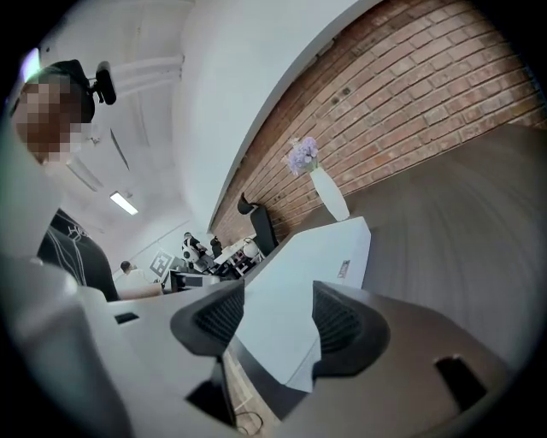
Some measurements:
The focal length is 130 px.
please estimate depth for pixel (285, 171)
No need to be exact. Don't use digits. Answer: Ninety centimetres.
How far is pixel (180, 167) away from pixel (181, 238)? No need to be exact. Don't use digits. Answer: Two hundred thirty-eight centimetres.
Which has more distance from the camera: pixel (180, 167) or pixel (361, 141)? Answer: Pixel (180, 167).
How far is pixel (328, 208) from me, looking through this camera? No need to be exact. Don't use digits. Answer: Forty-seven centimetres.
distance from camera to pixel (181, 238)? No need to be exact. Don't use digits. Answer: Three hundred sixty centimetres.
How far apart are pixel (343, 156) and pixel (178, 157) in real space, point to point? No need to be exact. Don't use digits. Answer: Two hundred ninety-nine centimetres.
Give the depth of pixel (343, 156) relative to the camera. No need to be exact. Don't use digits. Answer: Sixty centimetres.
